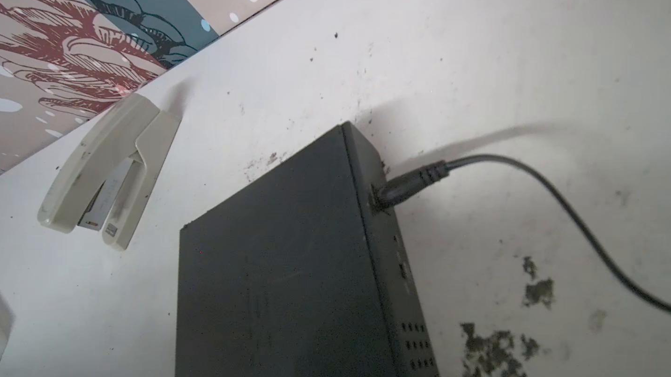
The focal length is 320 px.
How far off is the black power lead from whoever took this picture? 0.110 metres from the camera.
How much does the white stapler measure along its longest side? Best guess, 0.093 metres.
